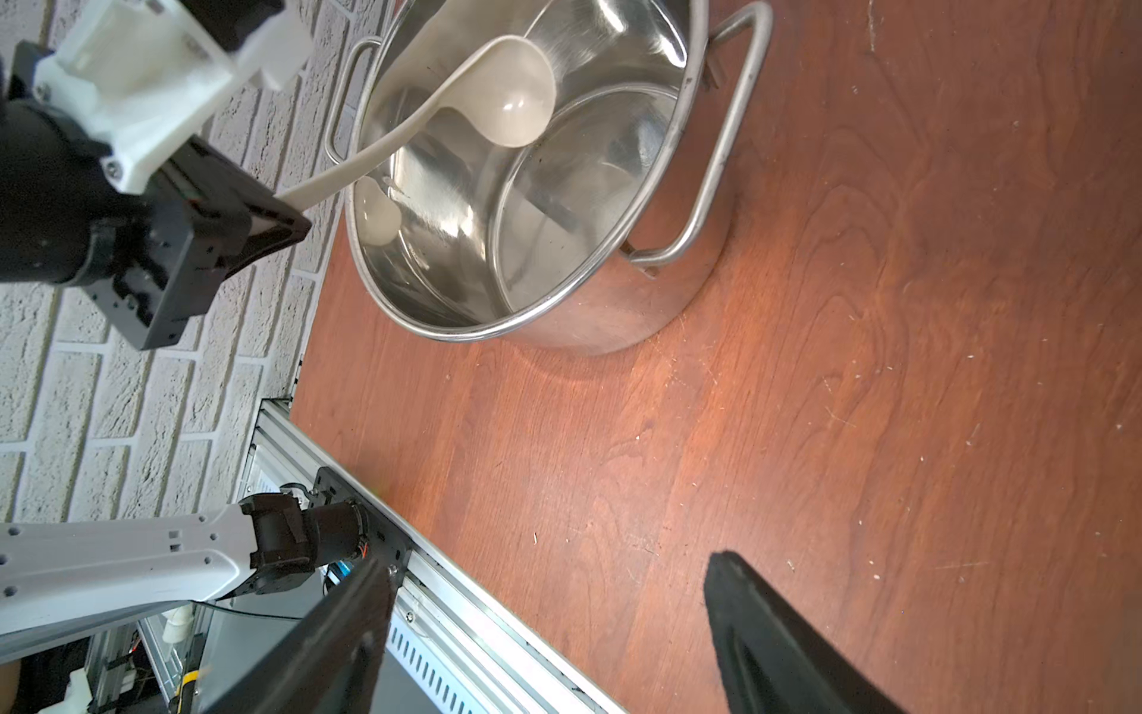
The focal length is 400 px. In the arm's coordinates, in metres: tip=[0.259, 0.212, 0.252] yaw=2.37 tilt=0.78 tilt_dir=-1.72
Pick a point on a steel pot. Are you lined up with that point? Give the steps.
Steel pot: at (618, 316)
Spot straight below the gripper: (715, 468)
Error right in the image ≈ -0.043 m
Error up in the image ≈ 0.096 m
Image right, in the arm's axes = (cos(yaw), sin(yaw)) = (cos(2.37), sin(2.37)) = (-0.717, 0.697)
Image up, in the arm's axes = (-sin(yaw), cos(yaw)) = (-0.697, -0.717)
Move = error right × image right + error up × image up = -0.043 × (-0.717, 0.697) + 0.096 × (-0.697, -0.717) = (-0.036, -0.099) m
Target = tip + move = (0.259, 0.212) + (-0.036, -0.099) = (0.223, 0.113) m
Distance to move = √((-0.036)² + (-0.099)²) = 0.105 m
Lined up (within 0.02 m)? 0.105 ≥ 0.02, so no
